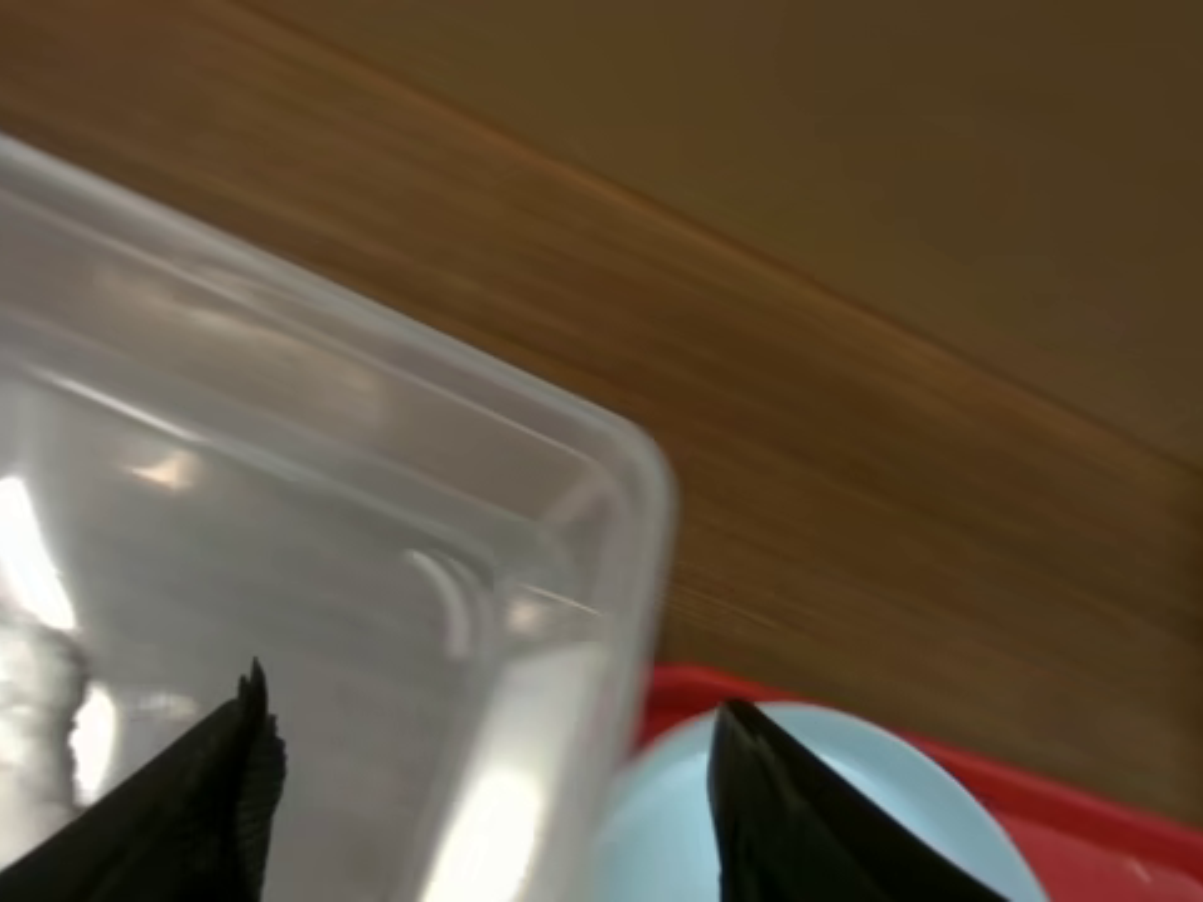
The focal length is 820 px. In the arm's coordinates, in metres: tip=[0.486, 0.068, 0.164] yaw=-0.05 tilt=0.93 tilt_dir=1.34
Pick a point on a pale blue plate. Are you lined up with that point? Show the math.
Pale blue plate: at (657, 840)
Where the gripper would land, going straight down: (356, 805)
Gap right in the image ≈ 0.097 m
Gap up in the image ≈ -0.008 m
Image right, in the arm's axes = (cos(yaw), sin(yaw)) = (cos(-0.05), sin(-0.05)) = (0.999, -0.050)
Image up, in the arm's axes = (-sin(yaw), cos(yaw)) = (0.050, 0.999)
Move = gap right × image right + gap up × image up = 0.097 × (0.999, -0.050) + (-0.008) × (0.050, 0.999) = (0.097, -0.013) m
New position = tip + move = (0.486, 0.068) + (0.097, -0.013) = (0.583, 0.055) m
Distance to move = √(0.097² + (-0.013)²) = 0.098 m
Lined up (within 0.02 m)? 0.098 ≥ 0.02, so no
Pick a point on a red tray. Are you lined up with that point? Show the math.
Red tray: at (1109, 853)
Where the gripper would land, going straight down: (356, 805)
Gap right in the image ≈ 0.279 m
Gap up in the image ≈ -0.011 m
Image right, in the arm's axes = (cos(yaw), sin(yaw)) = (cos(-0.05), sin(-0.05)) = (0.999, -0.050)
Image up, in the arm's axes = (-sin(yaw), cos(yaw)) = (0.050, 0.999)
Move = gap right × image right + gap up × image up = 0.279 × (0.999, -0.050) + (-0.011) × (0.050, 0.999) = (0.278, -0.025) m
New position = tip + move = (0.486, 0.068) + (0.278, -0.025) = (0.764, 0.043) m
Distance to move = √(0.278² + (-0.025)²) = 0.279 m
Lined up (within 0.02 m)? 0.279 ≥ 0.02, so no
